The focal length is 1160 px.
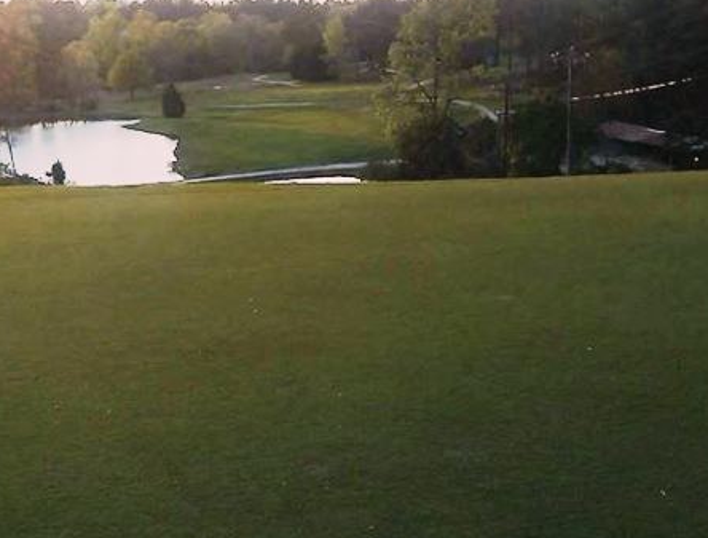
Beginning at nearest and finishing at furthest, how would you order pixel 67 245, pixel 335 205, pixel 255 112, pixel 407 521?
pixel 407 521 → pixel 67 245 → pixel 335 205 → pixel 255 112

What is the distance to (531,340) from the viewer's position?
658 cm

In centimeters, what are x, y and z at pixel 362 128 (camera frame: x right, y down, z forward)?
(44, -710, 5860)

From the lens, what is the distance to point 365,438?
507 centimetres

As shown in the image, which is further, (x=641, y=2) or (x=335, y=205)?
(x=641, y=2)

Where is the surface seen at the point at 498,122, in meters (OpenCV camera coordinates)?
(5.62, -5.71, 45.04)

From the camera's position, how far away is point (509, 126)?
4216 centimetres

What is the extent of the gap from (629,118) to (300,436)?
42.1 m

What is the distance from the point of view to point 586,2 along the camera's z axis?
53083 millimetres

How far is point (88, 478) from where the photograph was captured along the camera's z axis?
184 inches

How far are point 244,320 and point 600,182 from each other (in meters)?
8.13

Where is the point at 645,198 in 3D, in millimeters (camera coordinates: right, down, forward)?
(3209, -774, 12751)

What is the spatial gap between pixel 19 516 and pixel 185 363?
7.00ft

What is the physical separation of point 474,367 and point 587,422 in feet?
3.29

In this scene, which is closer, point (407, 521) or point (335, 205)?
point (407, 521)

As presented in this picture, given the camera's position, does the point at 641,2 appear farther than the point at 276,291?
Yes

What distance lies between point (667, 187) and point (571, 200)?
1.75 meters

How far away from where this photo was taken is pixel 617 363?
243 inches

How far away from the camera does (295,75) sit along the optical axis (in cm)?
7959

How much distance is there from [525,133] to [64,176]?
53.3 ft

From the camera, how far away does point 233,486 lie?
4568 mm

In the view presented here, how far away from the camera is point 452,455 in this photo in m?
4.88

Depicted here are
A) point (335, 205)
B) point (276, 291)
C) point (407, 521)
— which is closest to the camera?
point (407, 521)
